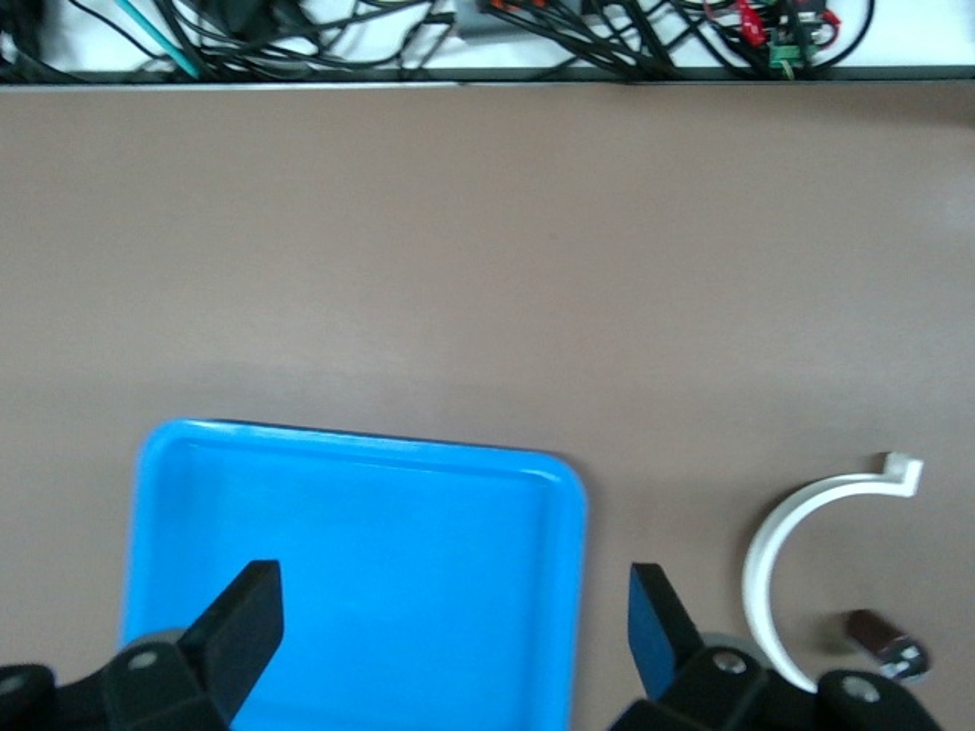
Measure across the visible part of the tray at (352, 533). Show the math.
Actual size ≈ 33.8 cm
Edge pixels: (127, 566), (579, 607)
Size in the image = √((579 − 127)² + (607 − 566)²) = 454 px
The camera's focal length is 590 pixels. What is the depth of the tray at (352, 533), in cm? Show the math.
Distance = focal length × actual size / size in the image = 590 × 33.8 / 454 = 43.9 cm
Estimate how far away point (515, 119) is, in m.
0.446
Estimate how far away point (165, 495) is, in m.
0.451
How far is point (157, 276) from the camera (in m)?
0.470
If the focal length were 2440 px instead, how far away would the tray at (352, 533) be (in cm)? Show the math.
Distance = focal length × actual size / size in the image = 2440 × 33.8 / 454 = 181.7 cm
